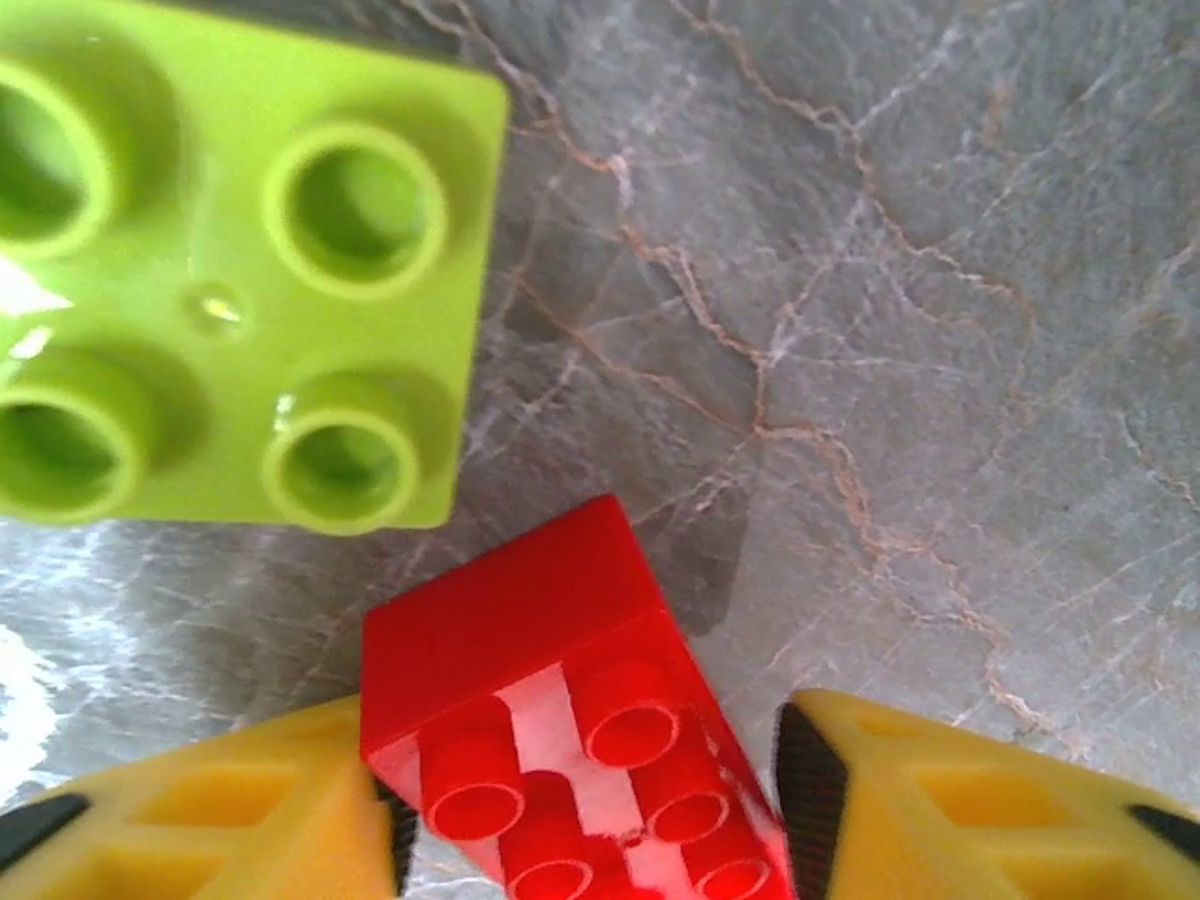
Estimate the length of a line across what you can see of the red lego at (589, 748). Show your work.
Physical size: about 2.9 cm
Edge pixels: (432, 828), (707, 690)
Size in the image = sqrt((707 - 432)^2 + (828 - 690)^2) = 308 px
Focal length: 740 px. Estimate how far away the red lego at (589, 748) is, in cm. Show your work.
Distance = focal length * physical size / size in the image = 740 * 2.9 / 308 = 7.0 cm
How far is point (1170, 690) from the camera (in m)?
0.135
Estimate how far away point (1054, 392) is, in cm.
9.0
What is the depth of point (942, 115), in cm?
6.9
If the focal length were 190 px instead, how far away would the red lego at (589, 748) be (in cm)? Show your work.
Distance = focal length * physical size / size in the image = 190 * 2.9 / 308 = 1.8 cm
